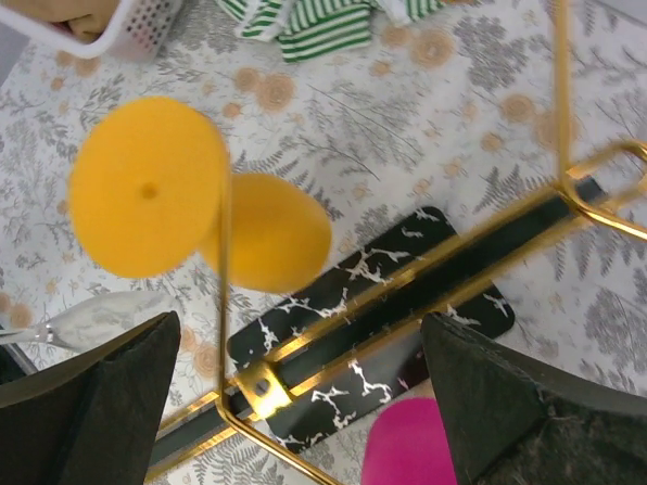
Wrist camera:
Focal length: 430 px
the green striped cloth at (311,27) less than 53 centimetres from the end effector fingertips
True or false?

true

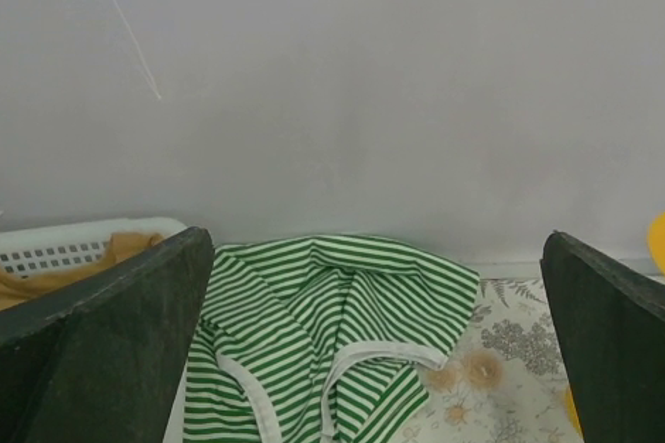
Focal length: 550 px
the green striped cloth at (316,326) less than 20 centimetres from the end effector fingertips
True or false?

false

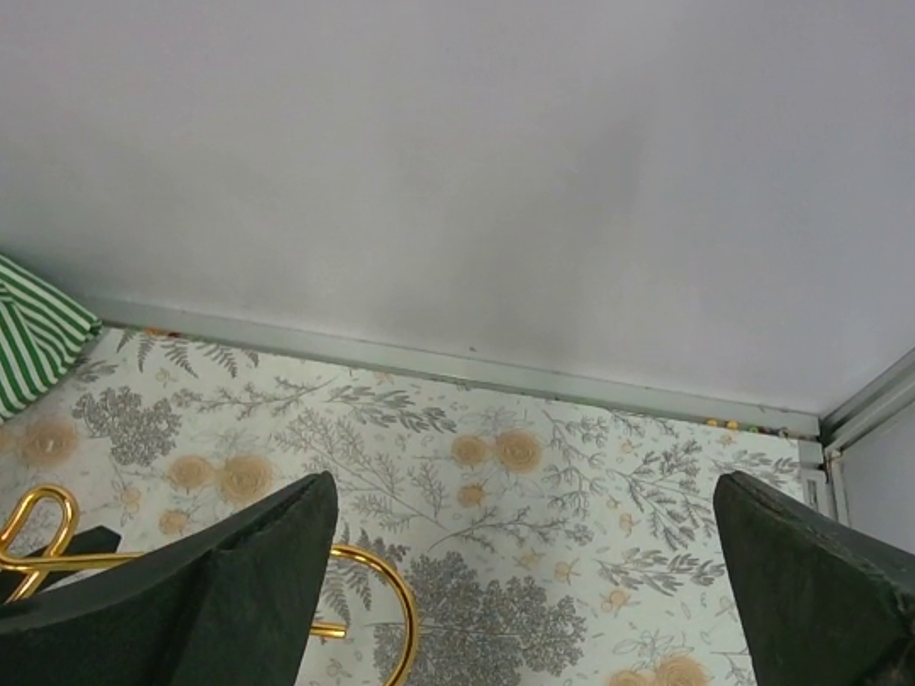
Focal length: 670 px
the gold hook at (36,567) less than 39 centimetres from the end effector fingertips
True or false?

true

